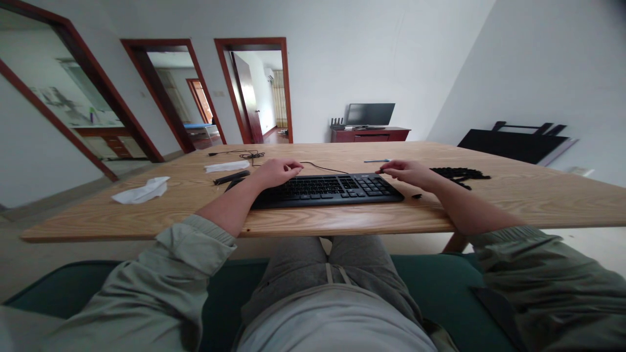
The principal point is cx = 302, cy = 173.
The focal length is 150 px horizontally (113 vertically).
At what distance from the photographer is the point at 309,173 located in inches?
19.34

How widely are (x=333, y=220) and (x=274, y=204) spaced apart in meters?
0.133

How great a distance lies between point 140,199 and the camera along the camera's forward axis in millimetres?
375

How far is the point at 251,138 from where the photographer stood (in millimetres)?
3021

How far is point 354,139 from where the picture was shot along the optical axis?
7.698 ft

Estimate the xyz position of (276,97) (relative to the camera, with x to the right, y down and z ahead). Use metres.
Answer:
(-0.889, -3.428, 5.122)

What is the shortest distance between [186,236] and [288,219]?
0.160 m

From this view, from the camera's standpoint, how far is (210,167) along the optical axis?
0.553 m

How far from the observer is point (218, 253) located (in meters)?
0.212

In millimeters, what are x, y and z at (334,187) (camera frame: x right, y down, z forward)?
(79, 45, 389)

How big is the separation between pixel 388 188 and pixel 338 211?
0.158 m

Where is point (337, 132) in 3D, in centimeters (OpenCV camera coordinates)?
(52.3, -82.7, 229.8)

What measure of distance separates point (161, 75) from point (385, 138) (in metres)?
6.831

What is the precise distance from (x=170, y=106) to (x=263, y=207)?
3474 millimetres

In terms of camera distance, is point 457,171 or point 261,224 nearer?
point 261,224

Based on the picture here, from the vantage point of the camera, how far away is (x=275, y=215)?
0.310 meters

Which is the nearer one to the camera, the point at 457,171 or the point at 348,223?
the point at 348,223

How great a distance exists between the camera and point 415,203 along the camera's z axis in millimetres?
339

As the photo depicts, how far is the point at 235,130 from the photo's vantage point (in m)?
2.619

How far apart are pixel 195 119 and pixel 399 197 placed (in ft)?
26.992
